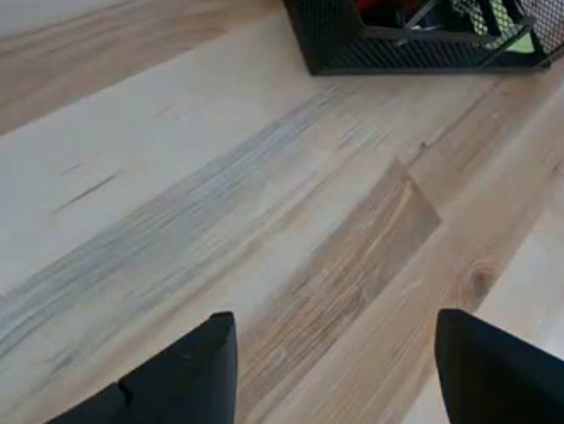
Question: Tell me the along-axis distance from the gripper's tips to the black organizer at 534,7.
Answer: 0.343 metres.

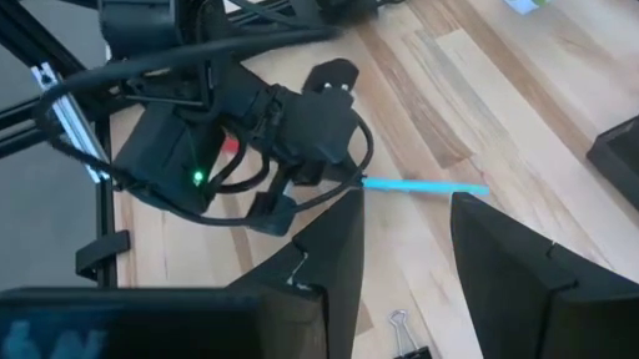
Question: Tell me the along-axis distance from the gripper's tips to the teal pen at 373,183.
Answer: 0.301 metres.

